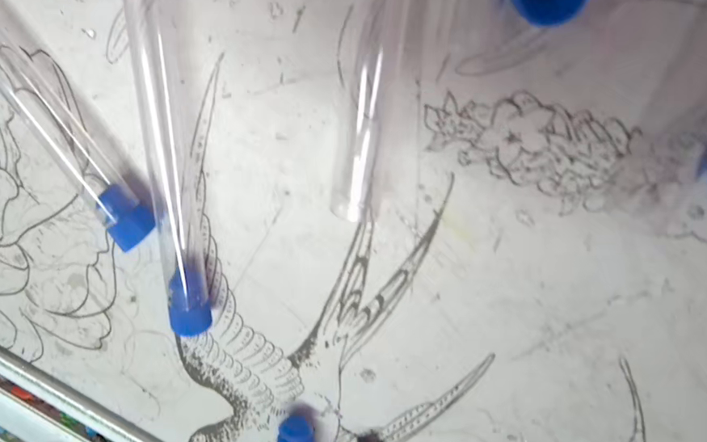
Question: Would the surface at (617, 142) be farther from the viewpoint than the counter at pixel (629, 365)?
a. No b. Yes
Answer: a

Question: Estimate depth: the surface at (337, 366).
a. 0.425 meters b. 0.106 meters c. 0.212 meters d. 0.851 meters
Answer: c

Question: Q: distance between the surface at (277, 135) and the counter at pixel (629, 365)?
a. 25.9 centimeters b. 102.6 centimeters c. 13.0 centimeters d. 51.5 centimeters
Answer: c

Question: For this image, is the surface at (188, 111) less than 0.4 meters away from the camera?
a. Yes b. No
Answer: a

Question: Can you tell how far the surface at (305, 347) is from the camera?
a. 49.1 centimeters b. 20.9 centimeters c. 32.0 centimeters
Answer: b

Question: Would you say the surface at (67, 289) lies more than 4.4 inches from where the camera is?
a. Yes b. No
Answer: a

